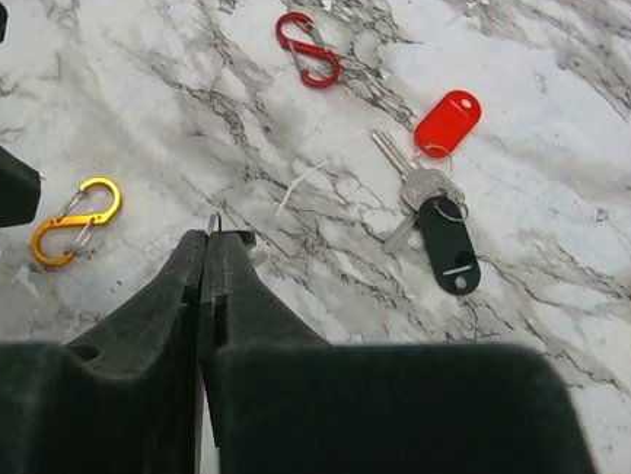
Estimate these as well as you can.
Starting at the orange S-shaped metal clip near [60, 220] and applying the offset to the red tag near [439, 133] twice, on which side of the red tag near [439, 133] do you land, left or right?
Right.
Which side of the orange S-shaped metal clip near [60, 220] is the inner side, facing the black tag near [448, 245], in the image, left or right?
Right.
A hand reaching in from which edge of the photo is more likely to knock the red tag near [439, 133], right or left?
Right.
